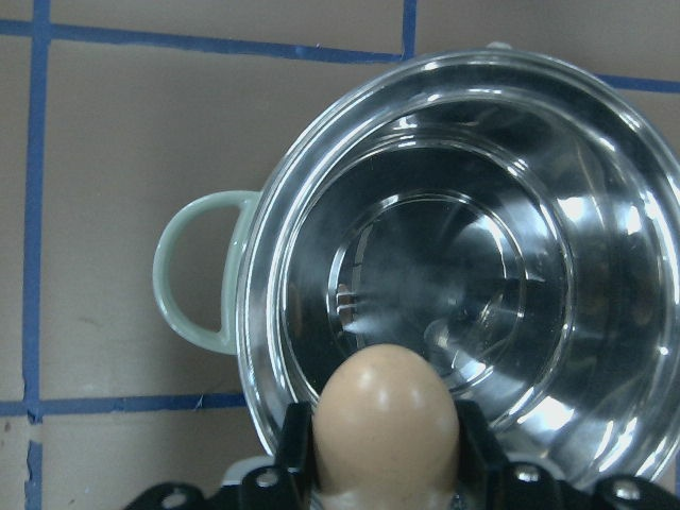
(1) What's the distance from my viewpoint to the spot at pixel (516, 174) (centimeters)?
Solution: 30.7 centimeters
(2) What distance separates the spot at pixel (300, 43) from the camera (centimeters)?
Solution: 34.0 centimeters
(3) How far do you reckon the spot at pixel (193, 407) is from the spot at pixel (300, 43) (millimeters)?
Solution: 258 millimeters
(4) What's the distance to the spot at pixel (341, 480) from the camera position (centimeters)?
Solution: 13.3 centimeters
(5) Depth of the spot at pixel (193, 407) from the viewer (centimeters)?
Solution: 33.0 centimeters
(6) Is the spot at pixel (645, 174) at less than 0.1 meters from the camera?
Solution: Nope
